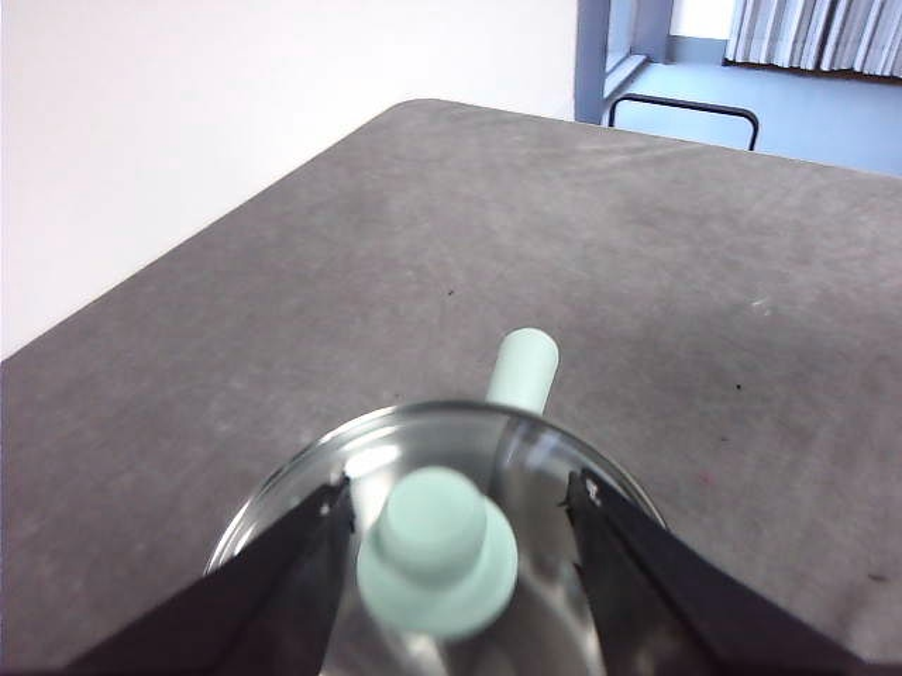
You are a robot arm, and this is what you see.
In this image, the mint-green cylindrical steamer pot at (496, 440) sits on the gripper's right.
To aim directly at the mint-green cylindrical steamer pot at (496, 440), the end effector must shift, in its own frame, down.
